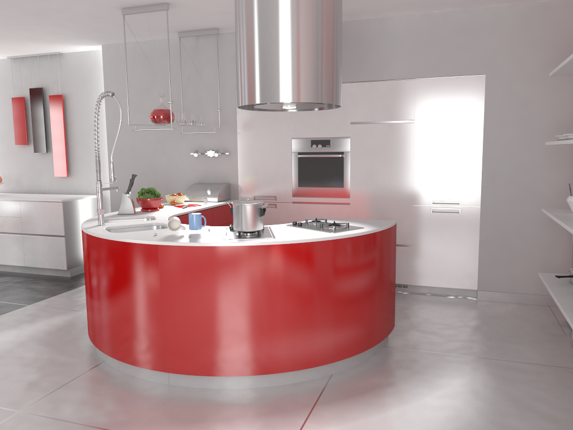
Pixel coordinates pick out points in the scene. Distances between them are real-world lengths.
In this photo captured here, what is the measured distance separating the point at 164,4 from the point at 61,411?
3123mm

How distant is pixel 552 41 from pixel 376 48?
4.83 feet

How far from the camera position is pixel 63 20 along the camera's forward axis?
457 cm

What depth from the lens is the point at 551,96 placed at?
421cm

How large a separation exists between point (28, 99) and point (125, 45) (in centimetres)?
279

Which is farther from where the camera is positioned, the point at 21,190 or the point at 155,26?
the point at 21,190

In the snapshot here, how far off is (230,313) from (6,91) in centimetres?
531

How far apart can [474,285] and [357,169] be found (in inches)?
60.5

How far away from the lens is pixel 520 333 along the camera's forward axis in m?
3.74

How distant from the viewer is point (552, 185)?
14.1 ft

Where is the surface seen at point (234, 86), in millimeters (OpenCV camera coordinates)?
(-541, -1329, 5135)

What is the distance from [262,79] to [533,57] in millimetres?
2722

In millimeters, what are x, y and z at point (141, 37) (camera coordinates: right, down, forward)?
(-1533, -1883, 5260)

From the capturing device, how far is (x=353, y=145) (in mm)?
4808

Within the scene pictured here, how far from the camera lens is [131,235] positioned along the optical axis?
305 cm

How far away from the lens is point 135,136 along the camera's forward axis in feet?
18.4

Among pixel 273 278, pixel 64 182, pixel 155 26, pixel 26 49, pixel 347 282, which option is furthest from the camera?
pixel 64 182

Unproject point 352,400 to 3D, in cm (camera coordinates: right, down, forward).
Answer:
(37, 103, 277)

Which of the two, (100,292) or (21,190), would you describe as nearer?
(100,292)

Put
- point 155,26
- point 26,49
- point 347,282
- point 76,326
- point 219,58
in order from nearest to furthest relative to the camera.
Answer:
point 347,282 < point 76,326 < point 155,26 < point 219,58 < point 26,49

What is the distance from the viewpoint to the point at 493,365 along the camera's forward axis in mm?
3200

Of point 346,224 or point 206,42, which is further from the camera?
point 206,42

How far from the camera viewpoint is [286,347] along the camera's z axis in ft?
9.51
